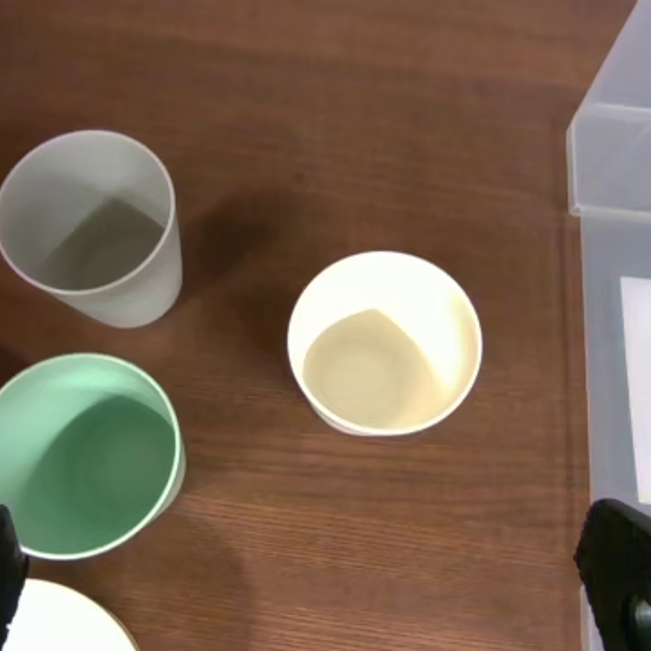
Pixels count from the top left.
1. How much left-right adjustment before the fingers are lined up with the green cup? In cm, please. Positive means right.
-11.4
2. Robot self-check: advance 7 cm in gripper direction; still short of the green cup? (Y/N)
Y
